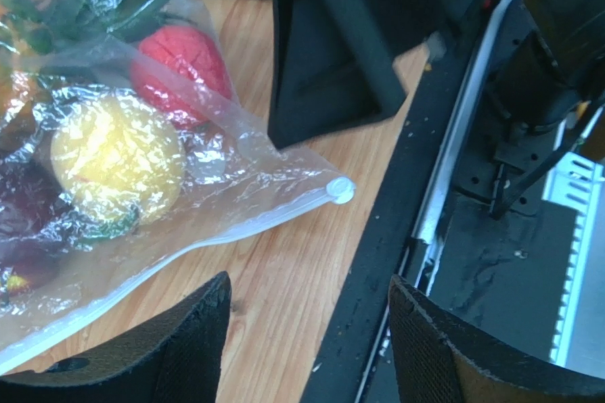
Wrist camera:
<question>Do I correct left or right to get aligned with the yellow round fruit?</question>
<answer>Left.</answer>
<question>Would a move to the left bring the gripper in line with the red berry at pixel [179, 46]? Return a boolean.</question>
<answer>True</answer>
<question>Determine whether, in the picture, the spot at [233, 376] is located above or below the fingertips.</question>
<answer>Below.</answer>
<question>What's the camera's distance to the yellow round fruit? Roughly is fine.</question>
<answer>25 cm.</answer>
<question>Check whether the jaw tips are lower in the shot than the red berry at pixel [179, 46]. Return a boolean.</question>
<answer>True.</answer>
